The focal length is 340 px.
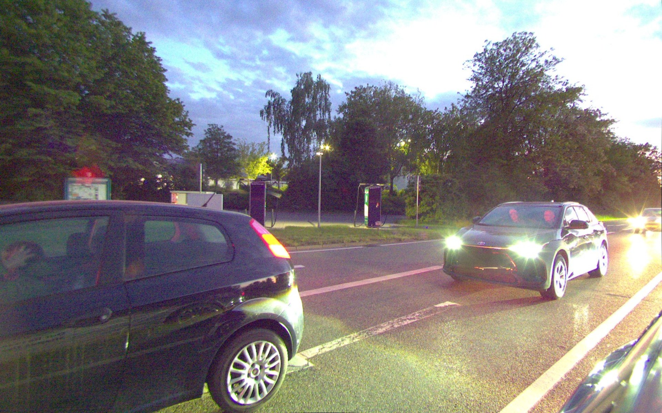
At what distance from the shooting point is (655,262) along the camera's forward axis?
358 inches

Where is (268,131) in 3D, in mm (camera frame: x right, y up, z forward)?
(-5942, 6989, 34845)

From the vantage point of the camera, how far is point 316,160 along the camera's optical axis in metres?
34.2

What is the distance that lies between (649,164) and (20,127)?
333ft

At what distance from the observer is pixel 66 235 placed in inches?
78.7

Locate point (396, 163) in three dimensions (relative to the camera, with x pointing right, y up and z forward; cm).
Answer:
(869, 461, 4234)

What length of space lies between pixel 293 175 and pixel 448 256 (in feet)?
94.7

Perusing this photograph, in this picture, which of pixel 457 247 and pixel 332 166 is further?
pixel 332 166

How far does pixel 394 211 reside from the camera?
39197 millimetres

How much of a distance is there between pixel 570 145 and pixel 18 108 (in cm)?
4473

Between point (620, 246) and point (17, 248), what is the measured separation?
1658 cm

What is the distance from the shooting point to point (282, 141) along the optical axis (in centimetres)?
3579

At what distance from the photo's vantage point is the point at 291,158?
35.5 m

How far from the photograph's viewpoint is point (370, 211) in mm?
18526

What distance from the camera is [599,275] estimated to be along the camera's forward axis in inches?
290

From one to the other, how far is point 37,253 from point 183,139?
2086 centimetres

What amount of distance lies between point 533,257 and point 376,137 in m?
31.6

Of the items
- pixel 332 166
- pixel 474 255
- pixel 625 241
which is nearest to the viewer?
pixel 474 255

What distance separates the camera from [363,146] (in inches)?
1461

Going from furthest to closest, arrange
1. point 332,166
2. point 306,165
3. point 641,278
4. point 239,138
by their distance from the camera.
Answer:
point 239,138 > point 332,166 > point 306,165 > point 641,278

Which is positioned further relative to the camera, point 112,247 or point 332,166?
point 332,166

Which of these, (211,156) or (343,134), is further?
(211,156)

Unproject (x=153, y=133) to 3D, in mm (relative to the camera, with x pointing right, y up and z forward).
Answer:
(-10422, 4002, 20623)
